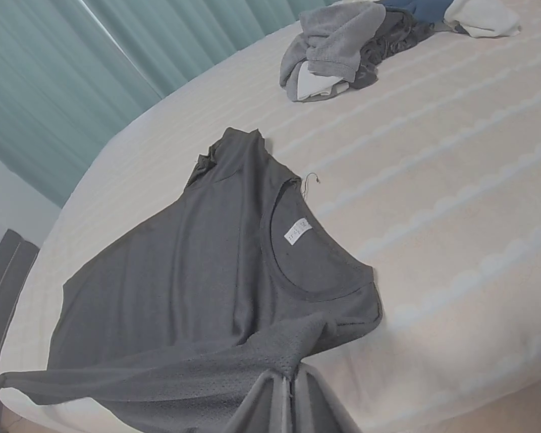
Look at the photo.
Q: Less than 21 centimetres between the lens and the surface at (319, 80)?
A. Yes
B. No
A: B
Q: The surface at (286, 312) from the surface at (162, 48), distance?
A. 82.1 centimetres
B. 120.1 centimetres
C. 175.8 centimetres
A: C
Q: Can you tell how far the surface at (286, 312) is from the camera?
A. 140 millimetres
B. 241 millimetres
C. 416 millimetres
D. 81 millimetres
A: B
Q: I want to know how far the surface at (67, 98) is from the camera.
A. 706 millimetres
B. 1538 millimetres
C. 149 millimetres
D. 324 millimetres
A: B
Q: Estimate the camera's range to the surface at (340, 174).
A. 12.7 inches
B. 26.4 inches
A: A
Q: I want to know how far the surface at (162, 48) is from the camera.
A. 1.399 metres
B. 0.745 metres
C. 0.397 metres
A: A
